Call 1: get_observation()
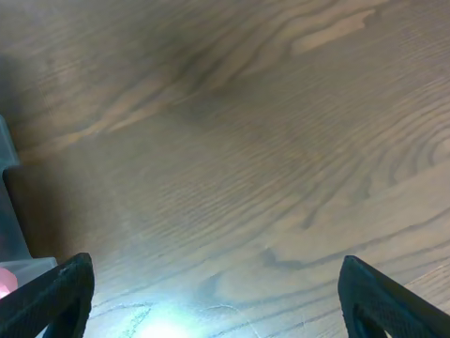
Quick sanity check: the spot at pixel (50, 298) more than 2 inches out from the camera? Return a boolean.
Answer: true
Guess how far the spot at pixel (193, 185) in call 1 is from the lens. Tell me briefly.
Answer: Roughly 12.7 inches from the viewpoint.
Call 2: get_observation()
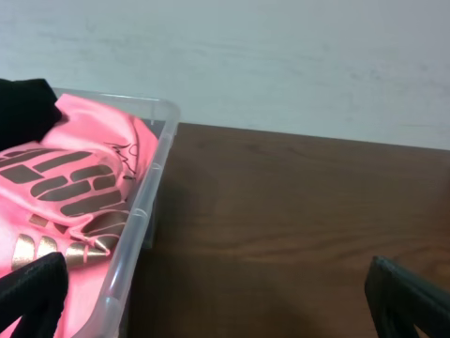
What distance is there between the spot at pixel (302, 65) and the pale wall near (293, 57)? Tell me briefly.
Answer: Best guess: 1.0 inches.
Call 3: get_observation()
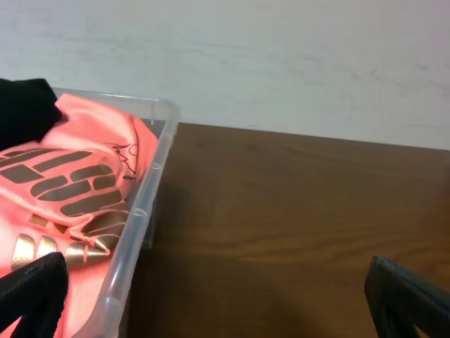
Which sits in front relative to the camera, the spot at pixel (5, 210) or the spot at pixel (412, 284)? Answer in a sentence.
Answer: The spot at pixel (412, 284) is closer.
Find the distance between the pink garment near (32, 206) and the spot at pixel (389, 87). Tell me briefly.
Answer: Somewhere around 25.0 inches.
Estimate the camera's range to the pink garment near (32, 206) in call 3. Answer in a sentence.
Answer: Its depth is about 6.1 inches.
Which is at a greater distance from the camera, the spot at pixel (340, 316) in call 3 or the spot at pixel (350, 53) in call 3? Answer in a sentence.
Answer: The spot at pixel (350, 53) in call 3 is the more distant one.
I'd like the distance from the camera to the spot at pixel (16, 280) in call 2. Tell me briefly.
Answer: Roughly 2.9 inches from the viewpoint.
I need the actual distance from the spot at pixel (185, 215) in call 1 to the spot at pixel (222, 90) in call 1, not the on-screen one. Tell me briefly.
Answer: Roughly 5.6 inches in a straight line.
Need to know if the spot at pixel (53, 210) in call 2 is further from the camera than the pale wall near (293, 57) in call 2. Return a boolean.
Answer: false
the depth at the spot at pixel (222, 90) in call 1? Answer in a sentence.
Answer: The spot at pixel (222, 90) in call 1 sits about 13.4 inches away.
